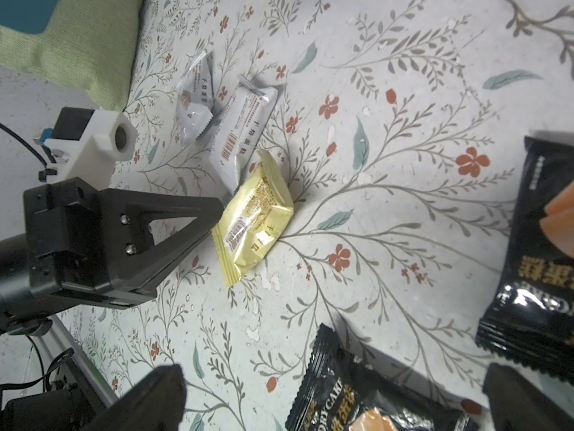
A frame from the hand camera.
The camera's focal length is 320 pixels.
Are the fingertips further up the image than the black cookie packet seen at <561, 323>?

no

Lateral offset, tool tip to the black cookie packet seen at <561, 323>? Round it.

right 8 cm

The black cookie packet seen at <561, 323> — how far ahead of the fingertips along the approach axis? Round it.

2 cm

